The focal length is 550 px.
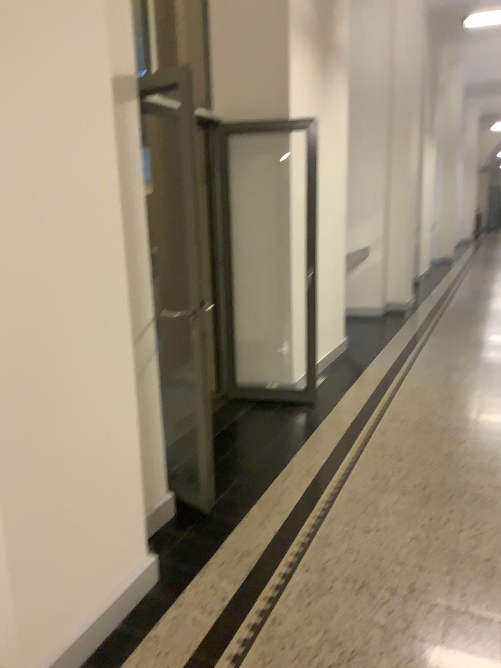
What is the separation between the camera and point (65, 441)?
183 centimetres

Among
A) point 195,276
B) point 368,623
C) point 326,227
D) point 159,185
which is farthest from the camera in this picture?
point 326,227

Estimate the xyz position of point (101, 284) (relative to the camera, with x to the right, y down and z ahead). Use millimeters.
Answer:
(-520, -149, 1949)

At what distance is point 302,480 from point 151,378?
1208mm

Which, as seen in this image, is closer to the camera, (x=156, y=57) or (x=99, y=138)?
(x=99, y=138)

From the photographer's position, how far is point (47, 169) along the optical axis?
1.65 metres

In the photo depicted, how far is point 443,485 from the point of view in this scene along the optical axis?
311cm

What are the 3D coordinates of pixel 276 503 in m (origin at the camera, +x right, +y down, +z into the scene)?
(0.14, 0.94, 2.94)

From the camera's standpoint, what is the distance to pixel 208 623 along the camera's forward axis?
206 centimetres

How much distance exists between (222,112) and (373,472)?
2.76m

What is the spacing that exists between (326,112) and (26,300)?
3566 mm

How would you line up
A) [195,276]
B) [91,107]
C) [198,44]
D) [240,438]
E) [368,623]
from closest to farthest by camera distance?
[91,107] < [368,623] < [195,276] < [240,438] < [198,44]

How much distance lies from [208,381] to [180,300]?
427mm

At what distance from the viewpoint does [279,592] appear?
7.36ft

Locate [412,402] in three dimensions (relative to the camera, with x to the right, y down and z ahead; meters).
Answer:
(1.29, 0.60, 4.39)

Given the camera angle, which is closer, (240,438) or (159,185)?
(159,185)

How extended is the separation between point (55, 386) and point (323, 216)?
316 cm

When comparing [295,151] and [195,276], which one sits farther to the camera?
[295,151]

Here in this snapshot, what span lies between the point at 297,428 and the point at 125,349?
6.92 ft

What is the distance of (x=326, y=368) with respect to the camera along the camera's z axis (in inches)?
193

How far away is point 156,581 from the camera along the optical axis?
7.66 feet

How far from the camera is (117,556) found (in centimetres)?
211

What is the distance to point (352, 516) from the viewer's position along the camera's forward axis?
2822mm
